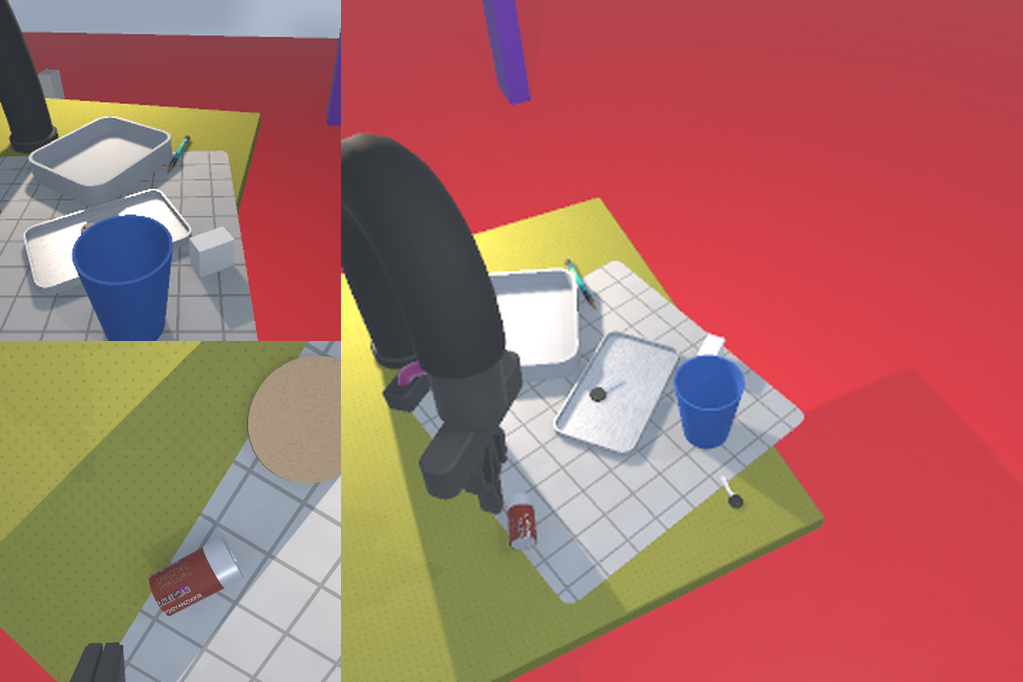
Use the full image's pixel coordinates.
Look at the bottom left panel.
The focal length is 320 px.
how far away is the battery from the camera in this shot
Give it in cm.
about 21.6 centimeters
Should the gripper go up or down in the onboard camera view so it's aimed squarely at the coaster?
up
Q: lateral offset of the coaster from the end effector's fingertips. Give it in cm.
12.9 centimeters right
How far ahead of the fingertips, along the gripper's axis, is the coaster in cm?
about 11.0 centimeters
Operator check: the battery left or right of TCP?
right
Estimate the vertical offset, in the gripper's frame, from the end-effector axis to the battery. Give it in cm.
0.3 centimeters up
